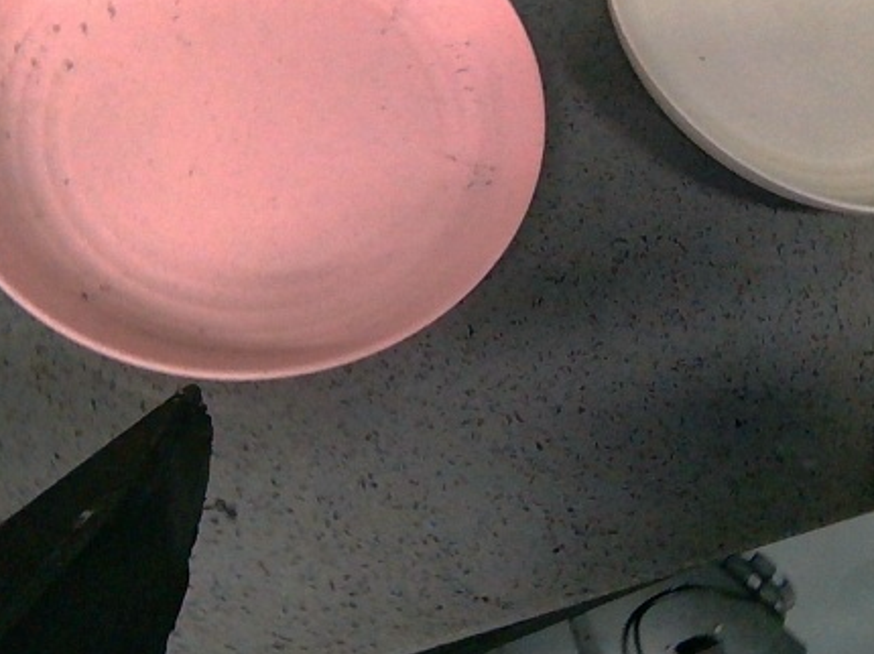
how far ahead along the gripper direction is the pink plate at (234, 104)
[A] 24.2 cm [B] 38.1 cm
A
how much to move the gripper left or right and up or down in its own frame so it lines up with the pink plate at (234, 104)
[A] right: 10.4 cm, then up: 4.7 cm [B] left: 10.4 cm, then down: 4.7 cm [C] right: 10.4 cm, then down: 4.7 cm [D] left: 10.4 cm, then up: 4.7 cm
B
